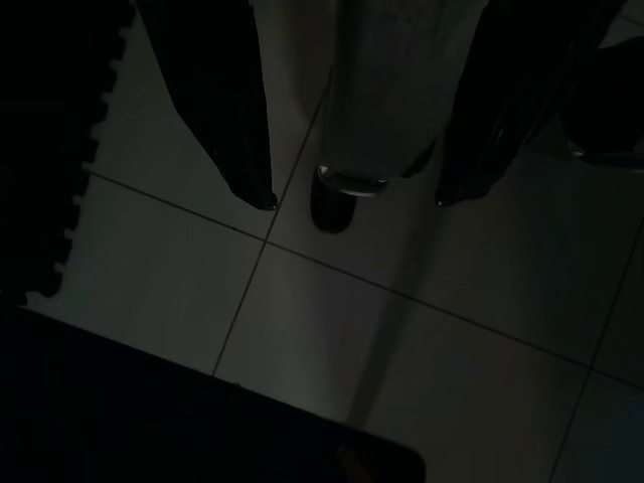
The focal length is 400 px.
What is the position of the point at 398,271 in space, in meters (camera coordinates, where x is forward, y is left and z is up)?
(0.678, -0.128, -0.035)

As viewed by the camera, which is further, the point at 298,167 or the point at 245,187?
the point at 298,167

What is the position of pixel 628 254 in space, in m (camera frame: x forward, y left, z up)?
(0.696, -0.538, -0.005)

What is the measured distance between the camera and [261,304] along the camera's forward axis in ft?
2.194

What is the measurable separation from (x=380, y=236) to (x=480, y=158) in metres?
0.597

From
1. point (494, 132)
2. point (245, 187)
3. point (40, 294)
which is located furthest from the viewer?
point (40, 294)

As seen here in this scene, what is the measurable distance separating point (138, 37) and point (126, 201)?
0.286 metres

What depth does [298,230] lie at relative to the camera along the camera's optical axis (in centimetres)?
67.2

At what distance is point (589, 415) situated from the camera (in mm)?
691

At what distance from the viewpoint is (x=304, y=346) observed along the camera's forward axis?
671 mm

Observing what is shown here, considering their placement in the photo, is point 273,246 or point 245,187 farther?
point 273,246

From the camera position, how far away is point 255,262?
669mm

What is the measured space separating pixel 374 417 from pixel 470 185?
25.77 inches

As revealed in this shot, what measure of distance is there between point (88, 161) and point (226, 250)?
0.913 feet

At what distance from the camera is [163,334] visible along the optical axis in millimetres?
664

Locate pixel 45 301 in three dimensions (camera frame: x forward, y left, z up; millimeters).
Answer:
(659, 467, -85)

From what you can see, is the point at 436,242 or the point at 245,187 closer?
the point at 245,187

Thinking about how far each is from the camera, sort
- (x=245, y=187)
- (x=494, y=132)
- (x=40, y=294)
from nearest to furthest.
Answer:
1. (x=494, y=132)
2. (x=245, y=187)
3. (x=40, y=294)

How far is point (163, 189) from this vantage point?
0.667 m

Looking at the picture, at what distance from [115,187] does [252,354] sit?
1.197 ft

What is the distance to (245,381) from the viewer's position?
66.6cm

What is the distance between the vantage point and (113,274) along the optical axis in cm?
66.3

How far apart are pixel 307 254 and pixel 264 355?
0.186 metres
